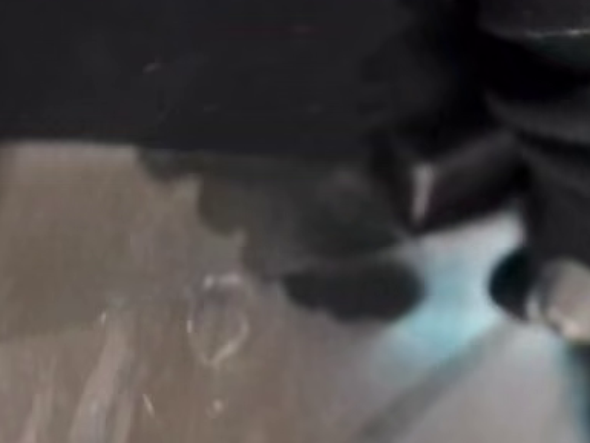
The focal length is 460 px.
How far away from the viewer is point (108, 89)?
9.4 centimetres

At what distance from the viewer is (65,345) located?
72 mm

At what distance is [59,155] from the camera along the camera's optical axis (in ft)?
0.311

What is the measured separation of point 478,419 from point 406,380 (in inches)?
1.25

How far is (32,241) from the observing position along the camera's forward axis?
7.1cm

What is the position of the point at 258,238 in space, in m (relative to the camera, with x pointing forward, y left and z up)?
(0.097, 0.007, -0.004)

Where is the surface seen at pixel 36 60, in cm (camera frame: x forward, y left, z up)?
(8.7, 4.3, 2.6)

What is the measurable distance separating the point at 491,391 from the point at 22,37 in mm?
129

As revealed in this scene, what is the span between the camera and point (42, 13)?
8.2 centimetres

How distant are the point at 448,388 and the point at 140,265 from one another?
79 millimetres

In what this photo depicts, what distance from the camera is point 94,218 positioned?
0.251 feet

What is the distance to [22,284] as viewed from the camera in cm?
6.9

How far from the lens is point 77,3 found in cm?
8.3

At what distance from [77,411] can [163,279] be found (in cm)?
2.5

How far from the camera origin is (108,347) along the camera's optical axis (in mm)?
76

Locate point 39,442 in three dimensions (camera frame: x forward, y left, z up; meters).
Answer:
(0.070, 0.039, -0.034)
